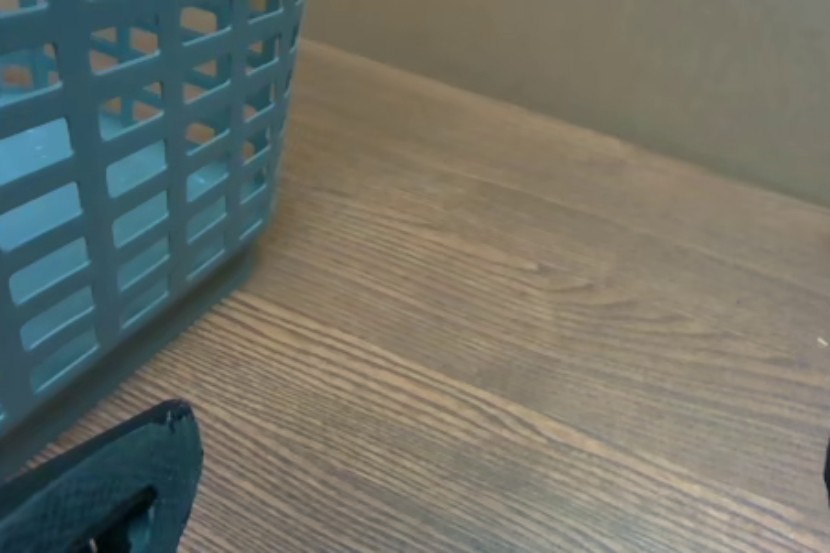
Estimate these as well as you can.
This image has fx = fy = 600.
please estimate depth for the basket at pixel <109, 2>
Measure in cm. Answer in a sentence. The distance from the camera to the basket at pixel <109, 2> comes out to 17.2cm.
How far left or right should I steer the arm to line up with the basket at pixel <109, 2>? Measure in cm. Answer in a sentence. The left-right offset of the basket at pixel <109, 2> with respect to the end effector is 11.5cm to the left.
